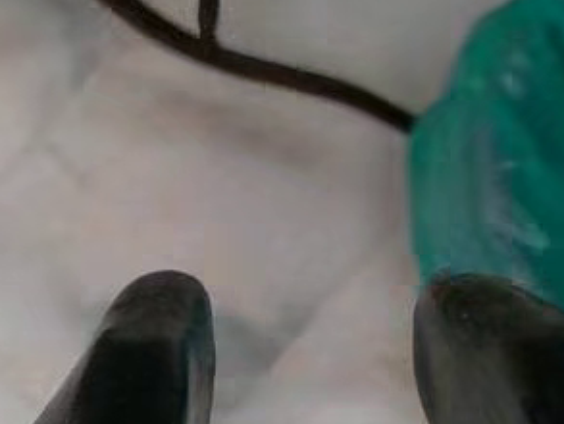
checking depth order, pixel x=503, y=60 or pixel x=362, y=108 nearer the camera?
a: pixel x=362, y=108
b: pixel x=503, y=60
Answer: b
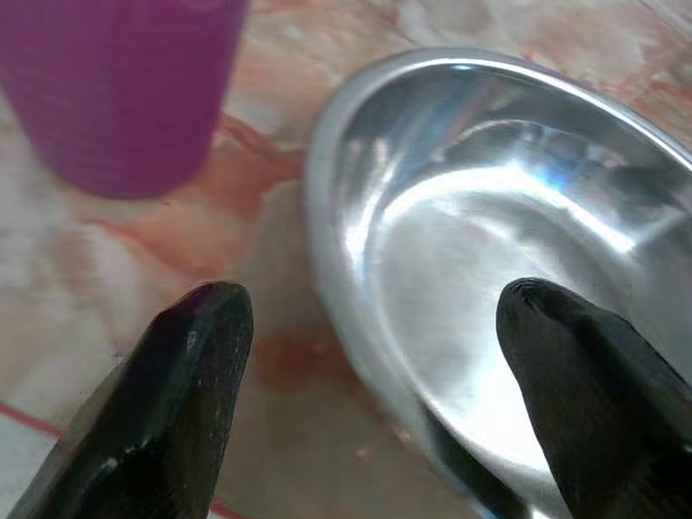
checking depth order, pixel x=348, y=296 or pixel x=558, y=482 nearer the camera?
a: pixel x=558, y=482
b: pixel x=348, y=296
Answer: a
